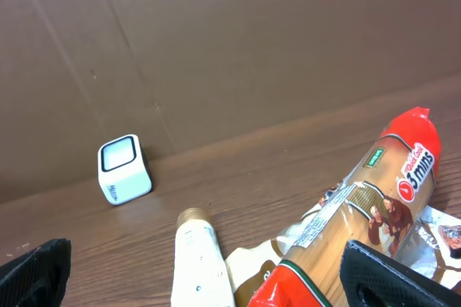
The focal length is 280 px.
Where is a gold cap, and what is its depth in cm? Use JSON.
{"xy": [194, 213], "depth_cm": 35.4}
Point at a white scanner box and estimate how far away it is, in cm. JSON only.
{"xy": [123, 173], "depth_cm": 52.2}
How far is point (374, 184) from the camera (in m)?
0.239
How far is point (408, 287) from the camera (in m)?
0.064
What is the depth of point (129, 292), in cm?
33.4
